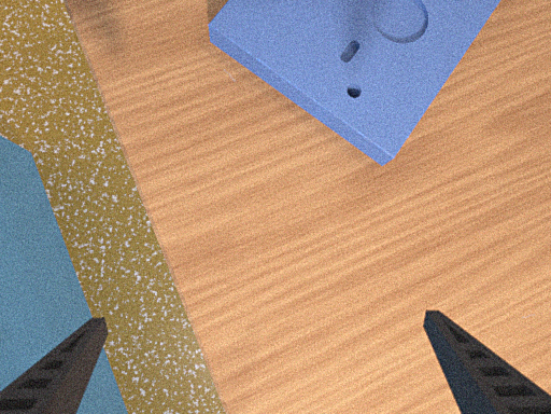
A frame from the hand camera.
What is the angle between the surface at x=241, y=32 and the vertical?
90 degrees

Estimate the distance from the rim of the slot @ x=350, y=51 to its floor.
0.005 m

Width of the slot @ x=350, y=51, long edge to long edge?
0.005 m

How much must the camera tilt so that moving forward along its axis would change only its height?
10 degrees

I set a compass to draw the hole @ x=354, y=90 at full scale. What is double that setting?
0.007 m

